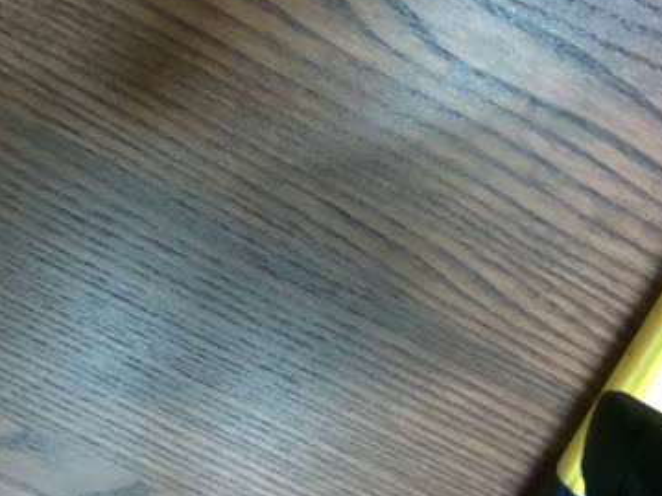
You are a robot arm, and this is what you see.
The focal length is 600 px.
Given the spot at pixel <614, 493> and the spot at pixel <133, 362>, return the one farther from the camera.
spot at pixel <133, 362>

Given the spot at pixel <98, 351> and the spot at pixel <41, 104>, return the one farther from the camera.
spot at pixel <98, 351>

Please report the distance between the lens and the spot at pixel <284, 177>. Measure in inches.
5.7

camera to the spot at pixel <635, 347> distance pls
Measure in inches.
6.4

